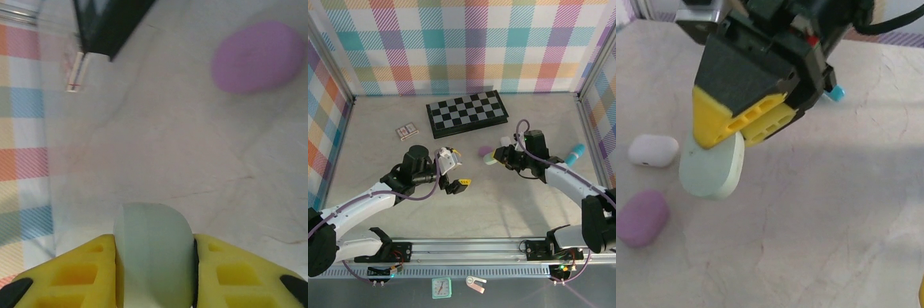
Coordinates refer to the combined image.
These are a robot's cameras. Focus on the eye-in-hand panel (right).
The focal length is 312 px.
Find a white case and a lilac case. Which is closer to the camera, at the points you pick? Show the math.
White case: at (654, 150), depth ≈ 38.1 cm
Lilac case: at (642, 218), depth ≈ 30.6 cm
Comparison: 30.6 < 38.1
Answer: lilac case
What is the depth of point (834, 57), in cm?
53.8
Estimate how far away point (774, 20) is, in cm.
17.6
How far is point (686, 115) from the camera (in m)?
0.454
